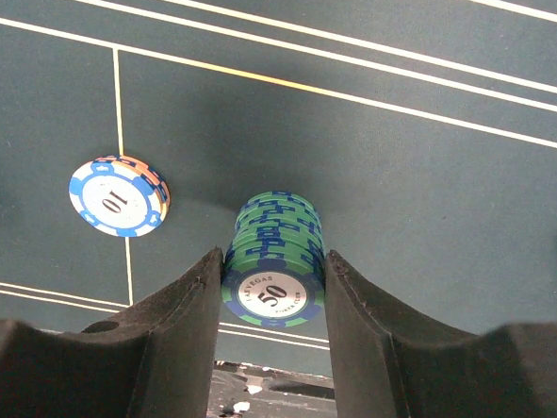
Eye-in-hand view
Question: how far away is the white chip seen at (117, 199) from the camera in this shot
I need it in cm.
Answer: about 15.9 centimeters

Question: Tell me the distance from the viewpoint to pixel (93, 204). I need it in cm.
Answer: about 16.2 centimeters

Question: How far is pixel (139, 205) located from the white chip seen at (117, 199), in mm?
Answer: about 10 millimeters

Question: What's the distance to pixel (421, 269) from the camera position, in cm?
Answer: about 18.9 centimeters

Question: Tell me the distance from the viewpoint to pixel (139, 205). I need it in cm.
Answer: about 16.0 centimeters

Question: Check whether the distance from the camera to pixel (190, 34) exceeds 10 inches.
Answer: no

